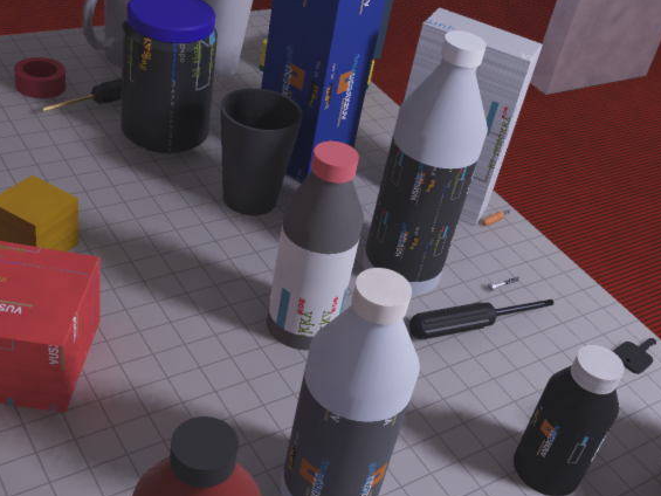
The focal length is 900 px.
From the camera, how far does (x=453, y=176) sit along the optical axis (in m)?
0.668

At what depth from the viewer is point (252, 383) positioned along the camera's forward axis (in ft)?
2.094

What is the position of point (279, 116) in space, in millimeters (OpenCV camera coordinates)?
(-45, -114, 782)

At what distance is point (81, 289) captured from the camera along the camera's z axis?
59.3 centimetres

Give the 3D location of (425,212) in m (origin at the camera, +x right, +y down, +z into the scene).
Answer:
(0.073, -0.027, 0.686)

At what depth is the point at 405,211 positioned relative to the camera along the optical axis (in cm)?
69.1

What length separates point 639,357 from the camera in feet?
2.371

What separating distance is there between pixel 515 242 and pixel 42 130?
44.8 centimetres

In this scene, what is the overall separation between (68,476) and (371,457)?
19.0 cm

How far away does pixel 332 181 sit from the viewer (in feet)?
1.939

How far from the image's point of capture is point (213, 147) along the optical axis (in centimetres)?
86.1

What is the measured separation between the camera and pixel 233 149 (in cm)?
74.5

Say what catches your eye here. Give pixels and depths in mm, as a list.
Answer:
- bottle (429, 167): 662 mm
- cup (227, 16): 917 mm
- cube (35, 215): 670 mm
